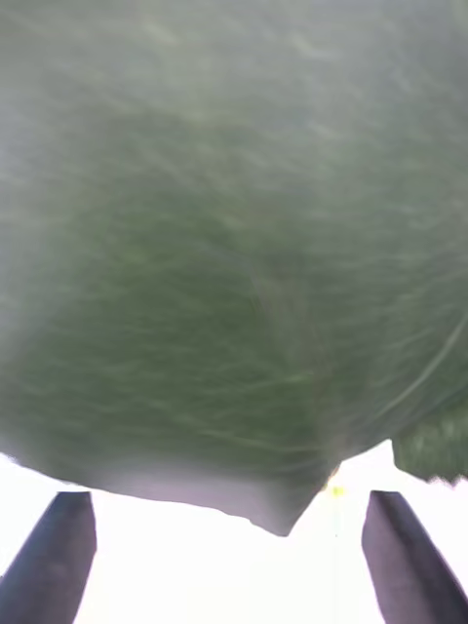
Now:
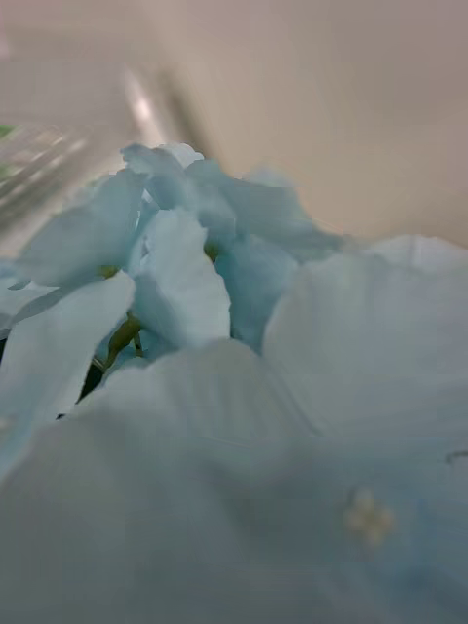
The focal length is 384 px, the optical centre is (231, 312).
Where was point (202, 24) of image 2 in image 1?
out of view
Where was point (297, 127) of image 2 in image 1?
out of view
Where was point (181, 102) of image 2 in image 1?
out of view
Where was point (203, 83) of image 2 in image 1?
out of view
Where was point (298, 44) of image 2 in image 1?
out of view
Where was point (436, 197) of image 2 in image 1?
out of view
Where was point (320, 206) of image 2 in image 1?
out of view
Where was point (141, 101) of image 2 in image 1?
out of view
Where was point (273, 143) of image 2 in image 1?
out of view
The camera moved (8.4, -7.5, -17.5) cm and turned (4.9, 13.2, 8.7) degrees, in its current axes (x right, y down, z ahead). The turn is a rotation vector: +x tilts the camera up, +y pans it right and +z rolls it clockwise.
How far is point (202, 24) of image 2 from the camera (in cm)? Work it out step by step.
Same point in image 1: out of view, so can't triangulate
Depth by eye ≈ 25.5 cm
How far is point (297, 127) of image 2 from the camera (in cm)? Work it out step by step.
Same point in image 1: out of view, so can't triangulate
Depth by eye ≈ 26.3 cm
